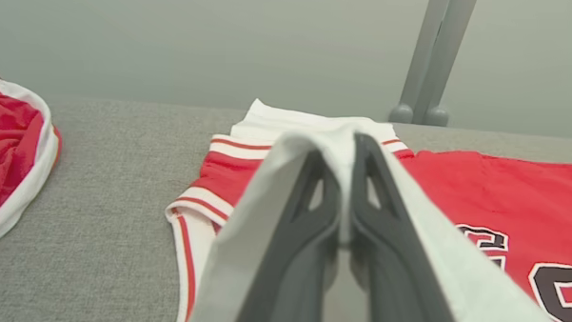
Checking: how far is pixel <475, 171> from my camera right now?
Relative to the camera, pixel <475, 171> sits at a depth of 14.2 inches.
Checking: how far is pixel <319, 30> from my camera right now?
Relative to the camera, pixel <319, 30> sits at a depth of 26.8 inches.
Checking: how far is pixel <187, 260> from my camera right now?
Relative to the camera, pixel <187, 260> sits at a depth of 10.5 inches.
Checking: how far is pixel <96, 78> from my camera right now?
Relative to the camera, pixel <96, 78> sits at a depth of 27.6 inches.
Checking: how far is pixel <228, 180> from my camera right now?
Relative to the camera, pixel <228, 180> sits at a depth of 12.4 inches.
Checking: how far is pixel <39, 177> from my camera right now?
Relative to the camera, pixel <39, 177> sits at a depth of 11.7 inches.
